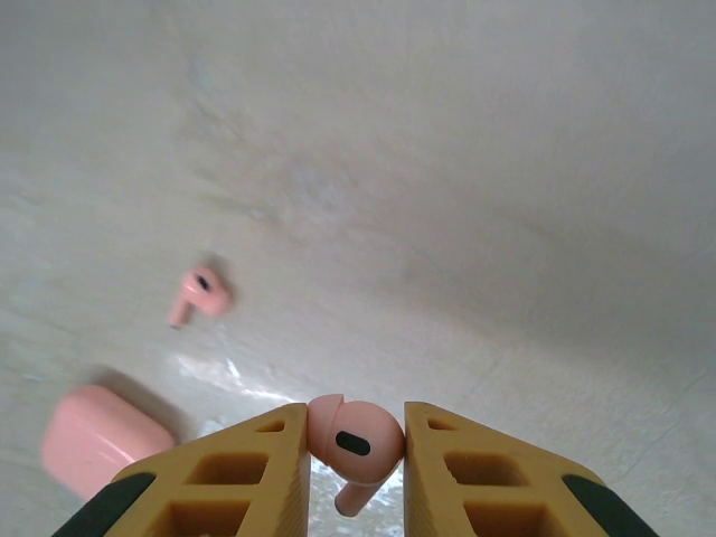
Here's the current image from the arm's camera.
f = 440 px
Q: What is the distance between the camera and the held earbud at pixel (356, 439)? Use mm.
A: 82 mm
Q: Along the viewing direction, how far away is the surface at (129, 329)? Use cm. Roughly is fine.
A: 21 cm
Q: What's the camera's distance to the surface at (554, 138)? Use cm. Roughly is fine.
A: 16 cm
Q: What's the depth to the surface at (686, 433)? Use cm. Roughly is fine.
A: 16 cm
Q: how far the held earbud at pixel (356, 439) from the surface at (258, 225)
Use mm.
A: 126 mm
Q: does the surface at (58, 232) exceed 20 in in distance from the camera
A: no
